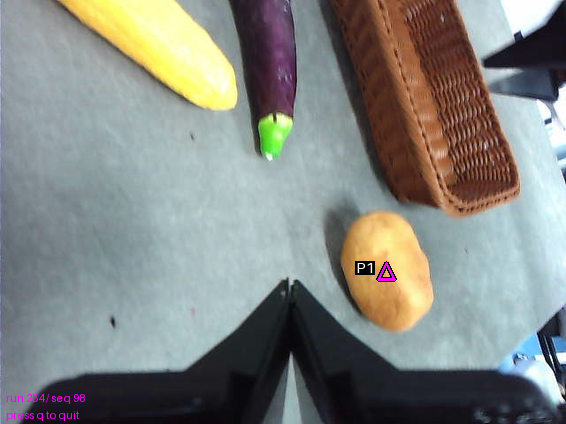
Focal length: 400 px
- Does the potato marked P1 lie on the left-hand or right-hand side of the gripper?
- right
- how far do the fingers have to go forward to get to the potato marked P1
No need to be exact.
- approximately 5 inches
